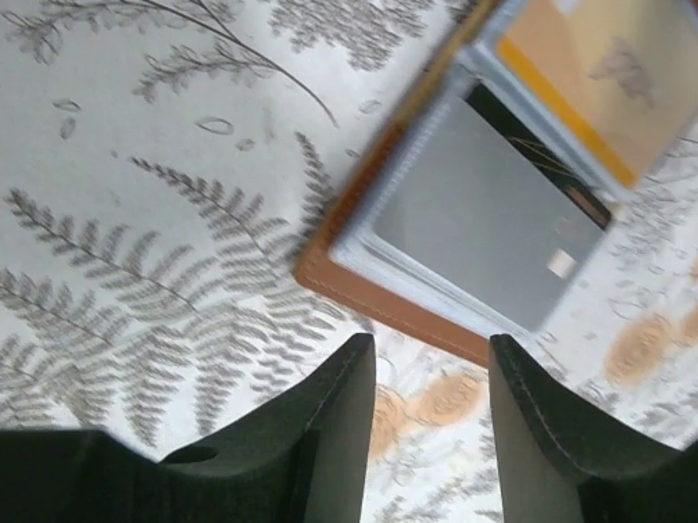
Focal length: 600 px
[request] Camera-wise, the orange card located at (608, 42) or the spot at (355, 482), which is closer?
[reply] spot at (355, 482)
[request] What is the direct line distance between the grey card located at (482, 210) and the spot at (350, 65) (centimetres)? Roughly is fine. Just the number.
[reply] 6
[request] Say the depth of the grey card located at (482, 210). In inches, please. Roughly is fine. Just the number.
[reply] 7
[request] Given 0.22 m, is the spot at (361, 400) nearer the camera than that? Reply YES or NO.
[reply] YES
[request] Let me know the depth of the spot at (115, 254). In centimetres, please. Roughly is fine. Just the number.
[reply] 17
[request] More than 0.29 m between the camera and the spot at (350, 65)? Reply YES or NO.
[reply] NO
